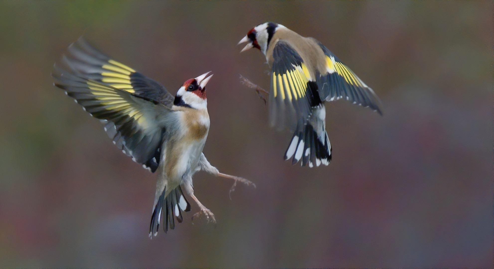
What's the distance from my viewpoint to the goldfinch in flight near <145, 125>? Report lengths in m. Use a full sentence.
Relative to the camera, the goldfinch in flight near <145, 125> sits at a depth of 0.471 m.
